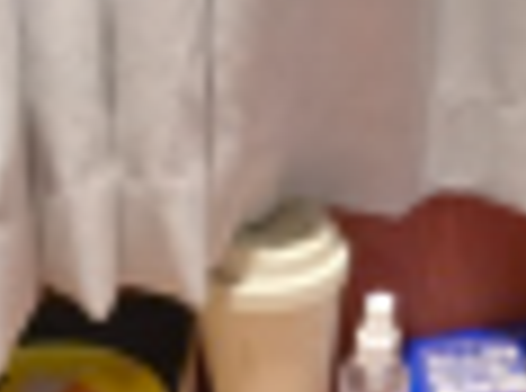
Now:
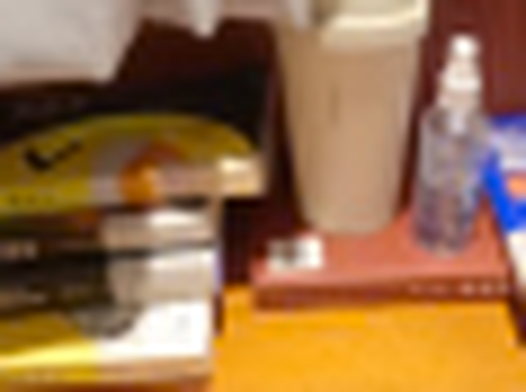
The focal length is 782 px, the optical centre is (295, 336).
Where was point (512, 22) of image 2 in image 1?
[450, 240]
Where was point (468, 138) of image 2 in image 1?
out of view
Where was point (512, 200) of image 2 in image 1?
out of view
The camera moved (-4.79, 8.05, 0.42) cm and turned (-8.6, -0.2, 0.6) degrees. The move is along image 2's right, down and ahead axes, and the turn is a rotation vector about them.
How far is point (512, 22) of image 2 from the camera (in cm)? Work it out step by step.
In image 1: (450, 240)
Lens distortion: too large to triangulate
Estimated depth ≈ 52.5 cm
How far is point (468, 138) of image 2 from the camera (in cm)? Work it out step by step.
In image 1: out of view, so can't triangulate
Estimated depth ≈ 43.2 cm
